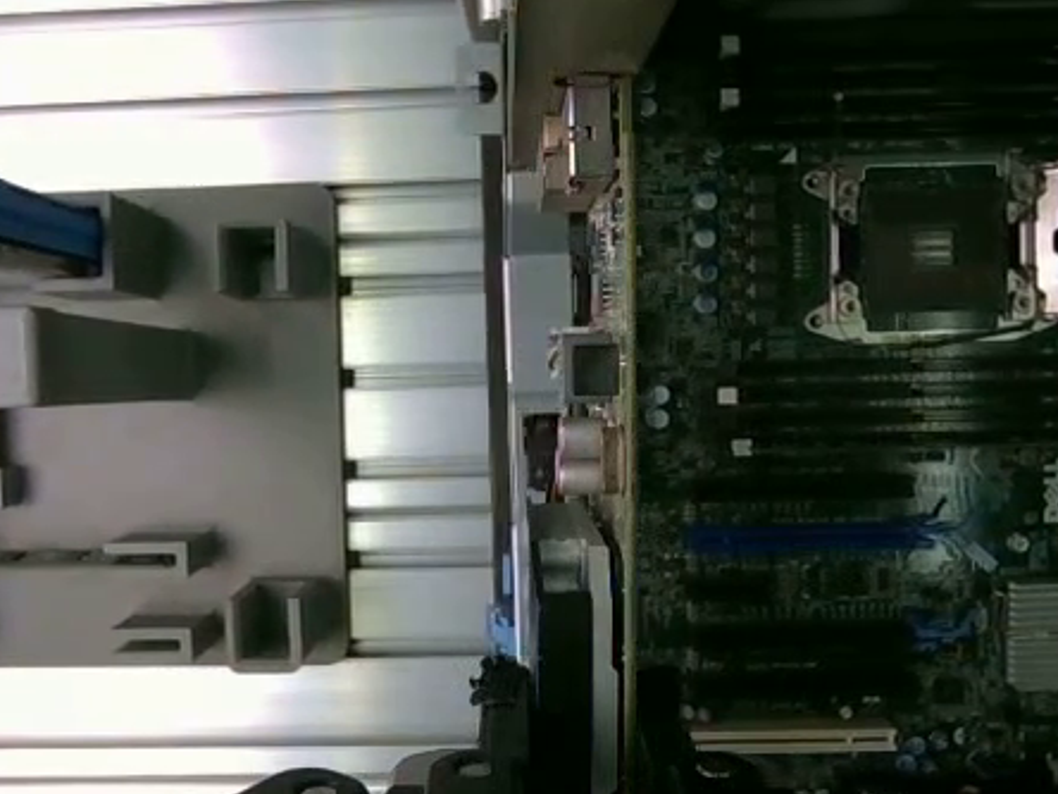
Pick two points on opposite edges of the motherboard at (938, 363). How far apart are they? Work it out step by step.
Physical span ≈ 30.6 cm
Edge pixels: (938, 20), (938, 768)
Apparent span = 768 - 20 = 748 px
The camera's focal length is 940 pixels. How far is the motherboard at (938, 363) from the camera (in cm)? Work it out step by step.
Depth = focal length · physical span / apparent span = 940 · 30.6 / 748 = 38.5 cm
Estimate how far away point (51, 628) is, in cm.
41.5
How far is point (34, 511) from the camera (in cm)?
41.3
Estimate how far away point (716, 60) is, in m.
0.37
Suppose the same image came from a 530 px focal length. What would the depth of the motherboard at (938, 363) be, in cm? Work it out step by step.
Depth = focal length · physical span / apparent span = 530 · 30.6 / 748 = 21.7 cm
